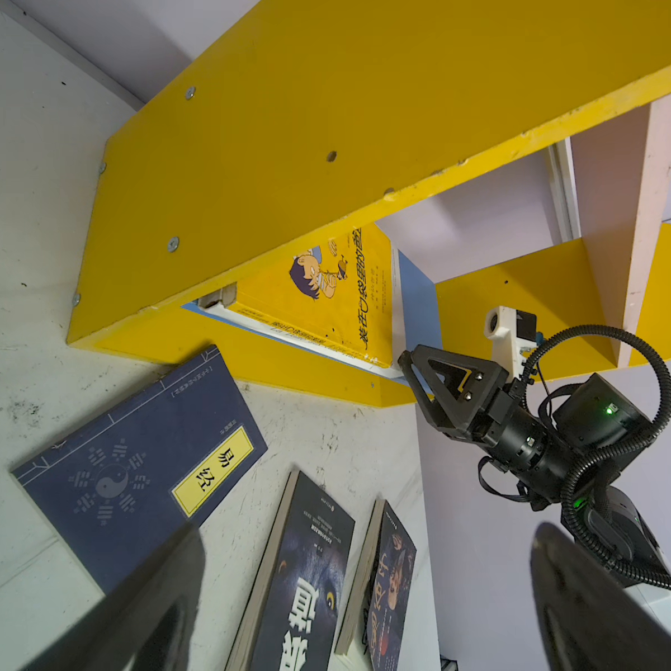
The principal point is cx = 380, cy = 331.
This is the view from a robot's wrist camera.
Query: Please provide the x, y, z coordinates, in m, of the yellow label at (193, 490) in a frame centered at the closed fingertips of the gripper and aligned with the camera (x right, y down, z forward).
Result: (-0.170, 0.092, 0.268)
